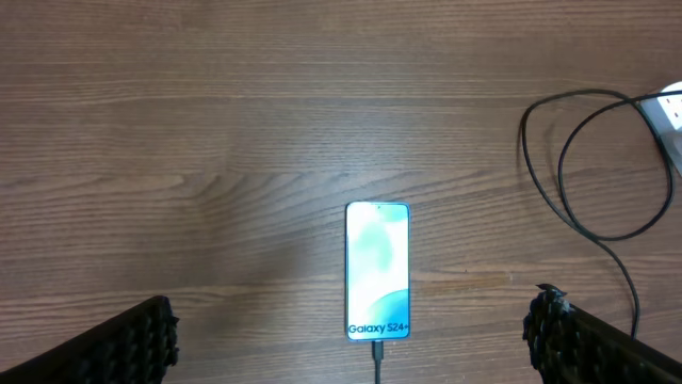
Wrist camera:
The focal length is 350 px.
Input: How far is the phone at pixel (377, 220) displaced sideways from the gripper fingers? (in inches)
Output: right 1.7in
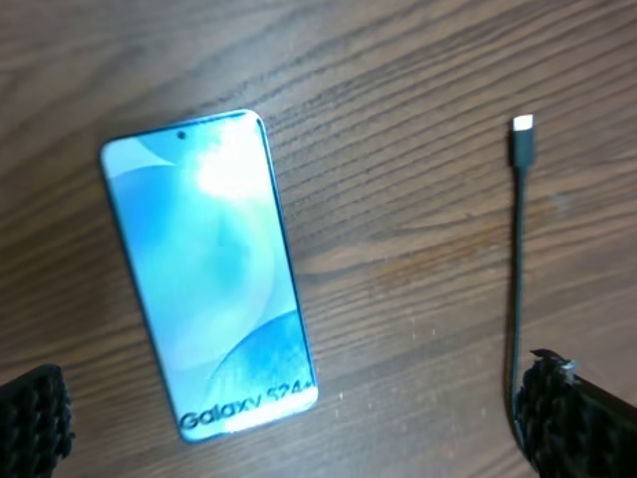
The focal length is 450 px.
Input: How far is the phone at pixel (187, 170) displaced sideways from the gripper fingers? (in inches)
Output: left 1.7in
